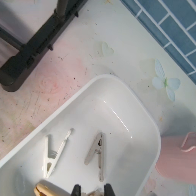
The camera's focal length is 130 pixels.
For the fingers to line up with the white tray seen at x=102, y=87, the hand should shift 0.9 inches to the right.
The separation between the fingertips and the white clothespin seen at x=52, y=160 measures 4.8 inches.
Along the camera's viewing axis, the white tray seen at x=102, y=87 is 9.1 inches out.
